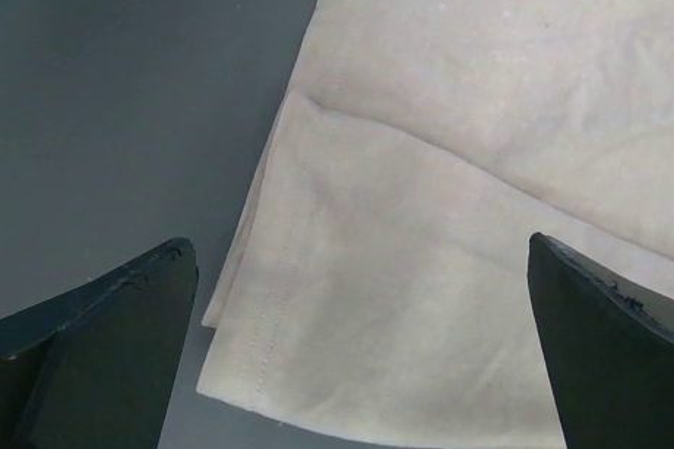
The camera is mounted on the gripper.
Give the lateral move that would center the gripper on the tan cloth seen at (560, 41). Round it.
Should be 9 cm to the right.
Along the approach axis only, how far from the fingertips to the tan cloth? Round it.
13 cm in the pointing direction.
